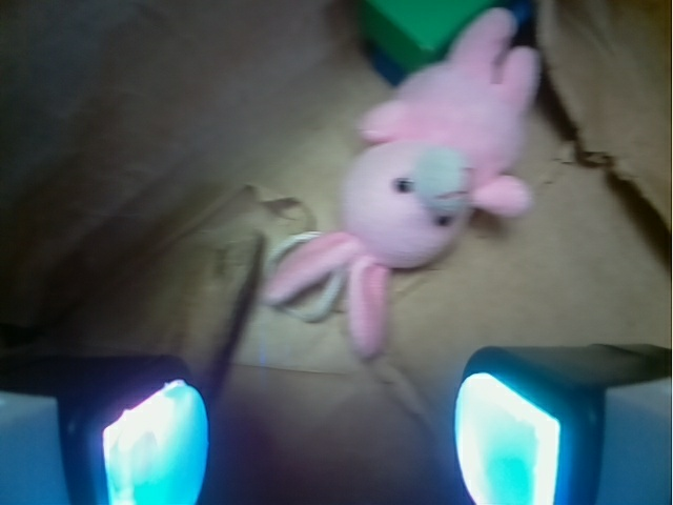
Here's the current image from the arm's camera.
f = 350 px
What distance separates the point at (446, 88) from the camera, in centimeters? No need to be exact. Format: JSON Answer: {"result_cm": 10}
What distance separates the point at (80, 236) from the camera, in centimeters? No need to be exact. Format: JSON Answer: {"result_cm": 11}
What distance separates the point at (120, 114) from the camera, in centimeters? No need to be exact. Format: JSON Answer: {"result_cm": 10}
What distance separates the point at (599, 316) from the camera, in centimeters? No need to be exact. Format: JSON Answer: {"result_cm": 11}
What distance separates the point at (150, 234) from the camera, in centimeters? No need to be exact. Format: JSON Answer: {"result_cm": 12}
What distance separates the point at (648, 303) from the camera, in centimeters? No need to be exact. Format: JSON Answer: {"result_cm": 11}
